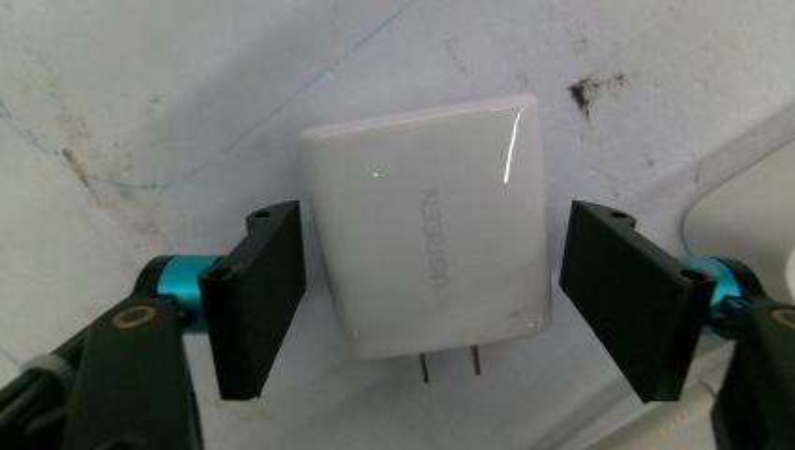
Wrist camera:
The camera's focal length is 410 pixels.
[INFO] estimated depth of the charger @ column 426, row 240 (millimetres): 78
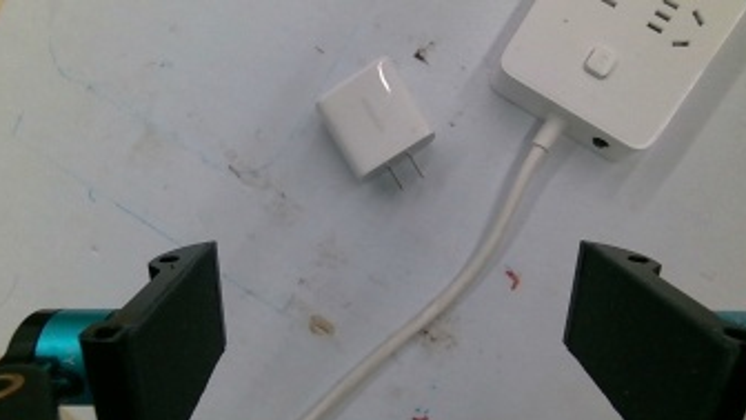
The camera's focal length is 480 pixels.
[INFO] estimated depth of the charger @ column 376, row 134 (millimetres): 249
